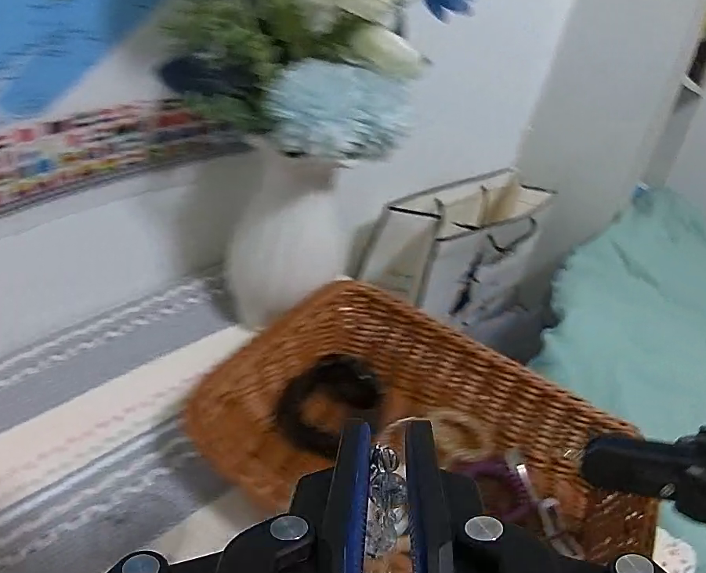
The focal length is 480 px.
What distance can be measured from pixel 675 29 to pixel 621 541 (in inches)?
28.66

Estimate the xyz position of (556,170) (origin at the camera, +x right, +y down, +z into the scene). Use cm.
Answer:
(35.4, -20.8, 78.0)

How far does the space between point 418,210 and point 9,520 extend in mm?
506

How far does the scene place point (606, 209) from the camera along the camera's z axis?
74.5 cm

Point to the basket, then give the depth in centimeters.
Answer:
(457, 365), 35.4 centimeters

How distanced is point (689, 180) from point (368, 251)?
109.8 centimetres

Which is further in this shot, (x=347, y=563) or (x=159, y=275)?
(x=159, y=275)

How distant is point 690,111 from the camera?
103.4 cm

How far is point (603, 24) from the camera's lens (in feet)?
2.050

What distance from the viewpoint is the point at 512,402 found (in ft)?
1.110

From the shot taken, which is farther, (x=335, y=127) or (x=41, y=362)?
(x=41, y=362)

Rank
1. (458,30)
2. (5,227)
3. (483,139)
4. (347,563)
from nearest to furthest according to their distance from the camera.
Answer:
(347,563) < (5,227) < (458,30) < (483,139)

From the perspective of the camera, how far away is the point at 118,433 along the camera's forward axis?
11.82 inches

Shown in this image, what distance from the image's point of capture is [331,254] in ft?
1.223

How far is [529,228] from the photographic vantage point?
2.148ft

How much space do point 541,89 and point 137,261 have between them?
0.695m

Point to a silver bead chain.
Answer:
[383,499]

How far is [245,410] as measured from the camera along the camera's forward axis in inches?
11.88

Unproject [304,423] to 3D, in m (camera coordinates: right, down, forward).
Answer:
(-0.032, 0.089, 0.304)

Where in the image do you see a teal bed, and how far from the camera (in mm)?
[660,304], 635 mm
